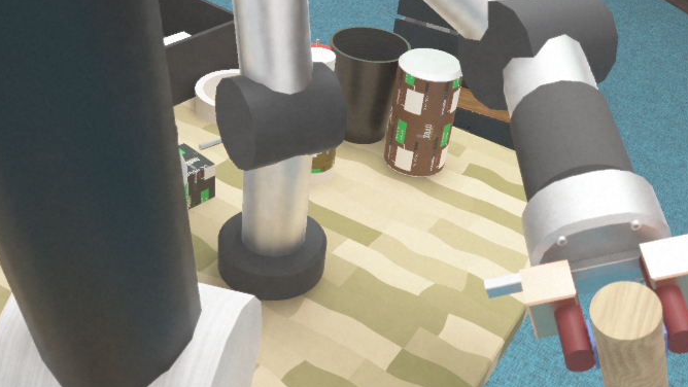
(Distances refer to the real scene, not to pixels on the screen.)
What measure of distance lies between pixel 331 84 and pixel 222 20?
1.315 ft

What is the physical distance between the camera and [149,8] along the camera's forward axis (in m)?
0.259

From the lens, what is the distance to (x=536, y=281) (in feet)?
1.166

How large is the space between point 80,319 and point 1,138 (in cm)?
10.7

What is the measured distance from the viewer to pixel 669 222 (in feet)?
7.745

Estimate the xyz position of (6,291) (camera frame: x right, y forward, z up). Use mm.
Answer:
(-267, 617, -78)

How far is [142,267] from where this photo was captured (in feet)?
1.059

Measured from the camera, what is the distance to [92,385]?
0.374 meters

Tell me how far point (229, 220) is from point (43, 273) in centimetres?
35.1

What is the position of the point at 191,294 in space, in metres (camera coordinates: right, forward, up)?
(-0.075, 0.378, -0.050)

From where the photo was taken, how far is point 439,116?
75.4 cm

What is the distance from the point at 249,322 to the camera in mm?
441

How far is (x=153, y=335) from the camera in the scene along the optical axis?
360 millimetres

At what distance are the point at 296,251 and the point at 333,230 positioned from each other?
8.9 centimetres
